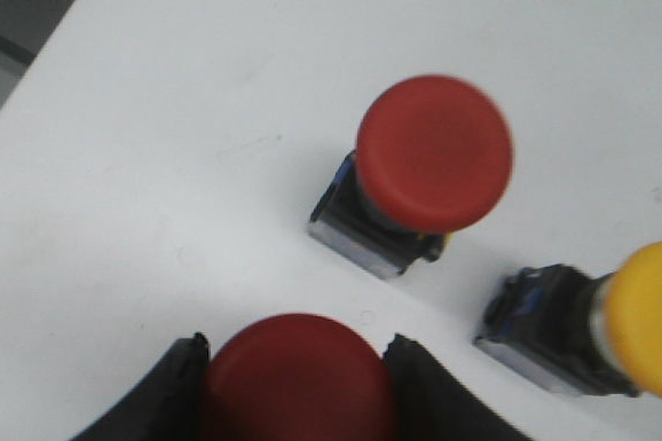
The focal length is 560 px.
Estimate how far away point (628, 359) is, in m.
0.133
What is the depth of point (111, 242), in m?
0.197
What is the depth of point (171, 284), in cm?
19.6
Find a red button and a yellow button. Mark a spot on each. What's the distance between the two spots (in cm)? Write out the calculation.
Red button: pixel (299, 417), depth ~ 10.0 cm
Yellow button: pixel (632, 308), depth ~ 13.4 cm
Offset in the image plane ~ 8.0 cm
Depth offset = 13.4 - 10.0 = 3.4 cm
Total distance = sqrt(offset in the image plane**2 + depth offset**2) = sqrt(8.0**2 + 3.4**2) = 8.7 cm
